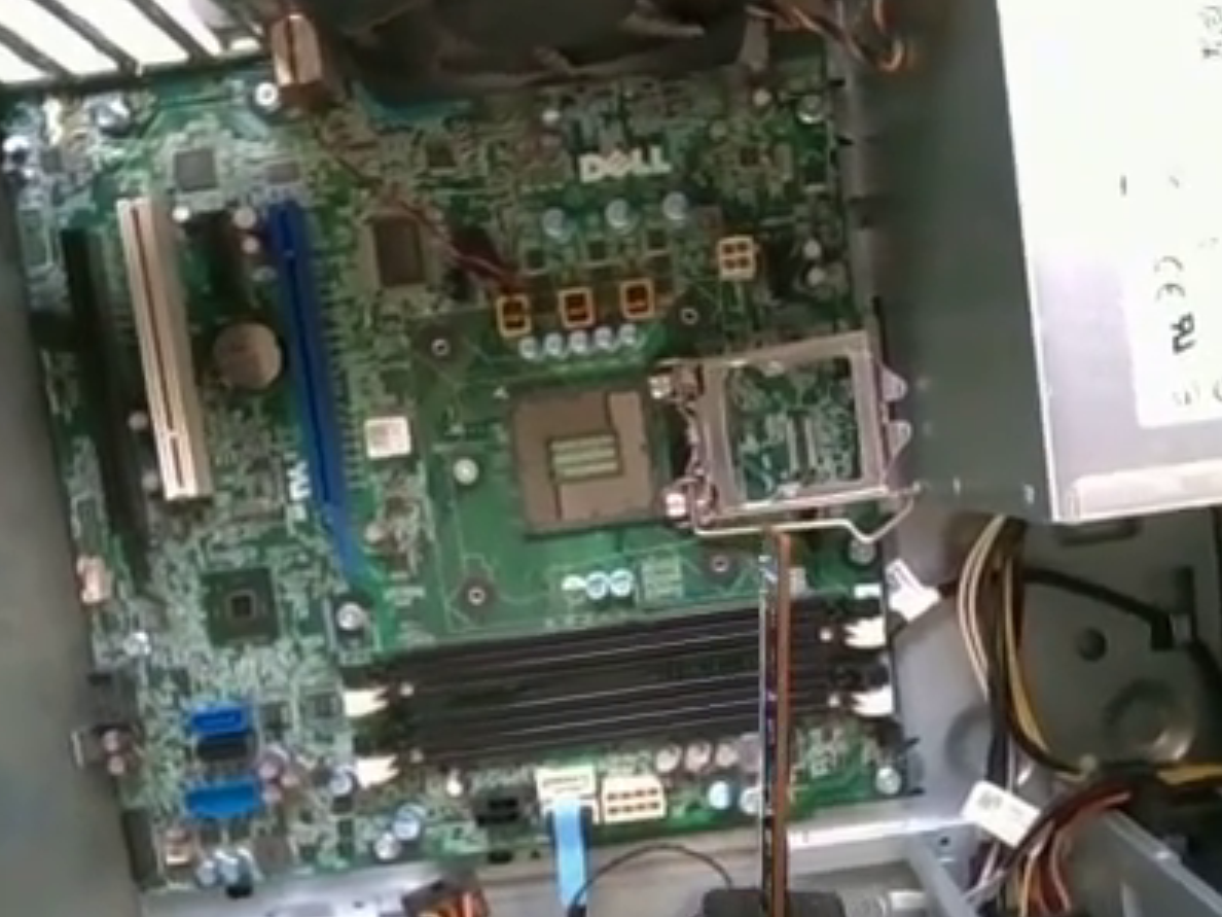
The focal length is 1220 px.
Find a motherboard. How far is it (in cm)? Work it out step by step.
Position in the image: (427, 446)
Edge pixels: (68, 501), (883, 398)
Apparent size = √((883 − 68)² + (501 − 398)²) = 821 px
Physical size ≈ 24.6 cm
Distance = focal length × physical size ÷ apparent size = 1220 × 24.6 ÷ 821 = 36.6 cm
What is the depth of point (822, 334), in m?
0.37
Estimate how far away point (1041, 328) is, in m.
0.23
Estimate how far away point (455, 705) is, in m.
0.37
